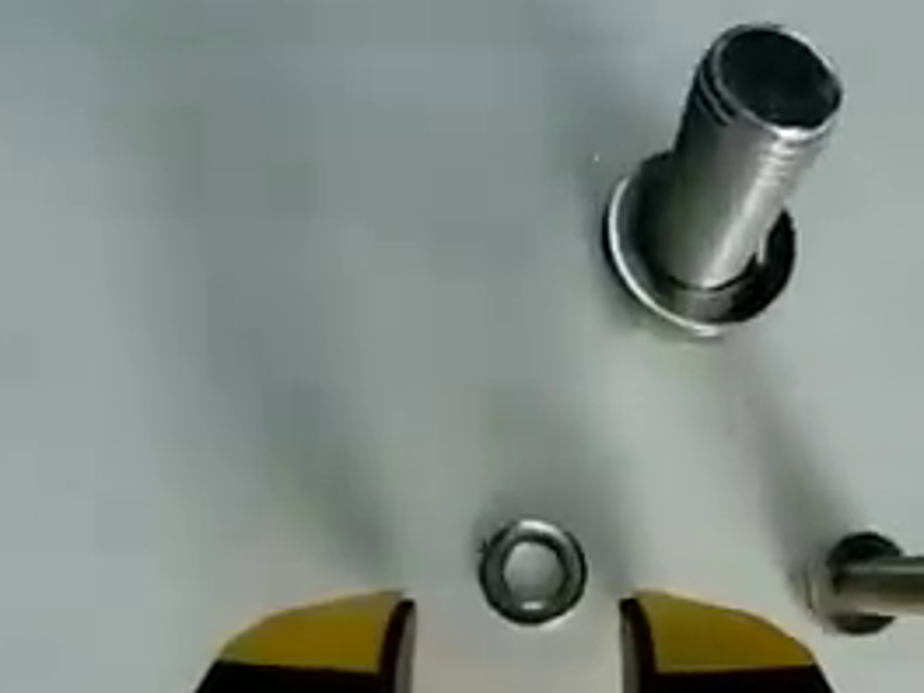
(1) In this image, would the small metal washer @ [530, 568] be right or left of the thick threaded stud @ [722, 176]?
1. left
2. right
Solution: 1
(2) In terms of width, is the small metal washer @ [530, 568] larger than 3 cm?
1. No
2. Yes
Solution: 1
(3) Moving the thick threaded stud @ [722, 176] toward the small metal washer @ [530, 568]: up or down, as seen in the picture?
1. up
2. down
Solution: 2
